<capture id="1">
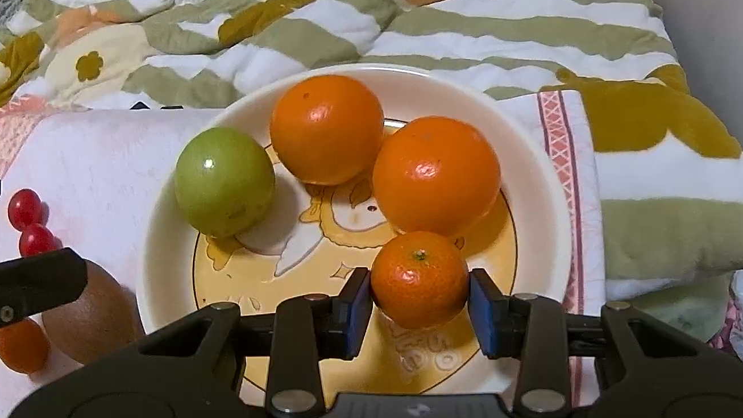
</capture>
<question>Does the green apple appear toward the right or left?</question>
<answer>Left</answer>
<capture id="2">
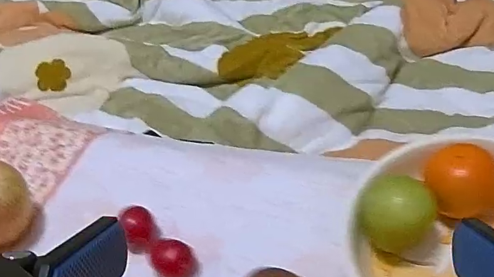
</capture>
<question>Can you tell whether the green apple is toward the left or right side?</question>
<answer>Right</answer>
